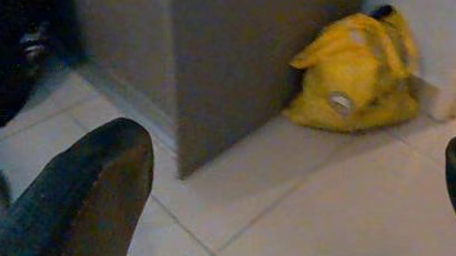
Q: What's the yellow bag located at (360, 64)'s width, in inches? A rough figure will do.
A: roughly 10 inches
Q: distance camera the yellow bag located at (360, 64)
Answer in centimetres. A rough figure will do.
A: roughly 91 centimetres
